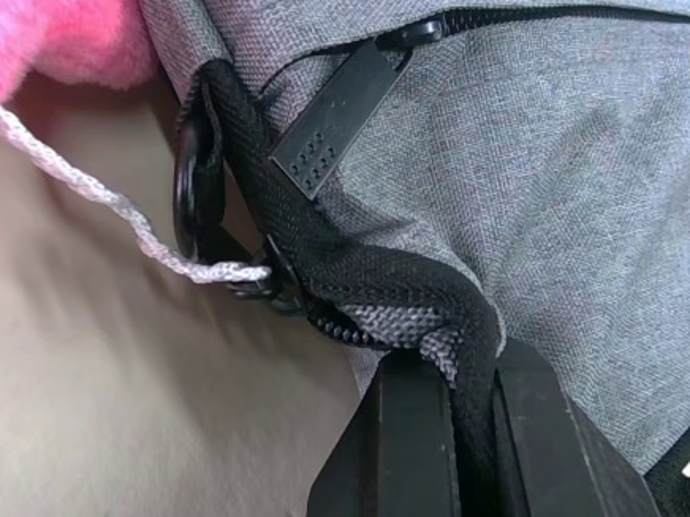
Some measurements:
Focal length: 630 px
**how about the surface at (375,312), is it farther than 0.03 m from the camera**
Yes

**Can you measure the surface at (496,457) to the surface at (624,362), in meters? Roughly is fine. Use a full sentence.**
From the surface at (496,457) to the surface at (624,362) it is 0.06 m.

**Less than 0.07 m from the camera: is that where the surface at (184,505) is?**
No

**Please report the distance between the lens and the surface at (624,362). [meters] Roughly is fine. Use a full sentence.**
From where the picture was taken, the surface at (624,362) is about 0.11 m away.

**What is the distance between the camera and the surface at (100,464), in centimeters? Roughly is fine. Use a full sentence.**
Relative to the camera, the surface at (100,464) sits at a depth of 10 cm.

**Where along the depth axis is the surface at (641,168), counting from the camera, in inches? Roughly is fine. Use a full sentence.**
From the viewpoint of this photo, the surface at (641,168) is 5 in away.

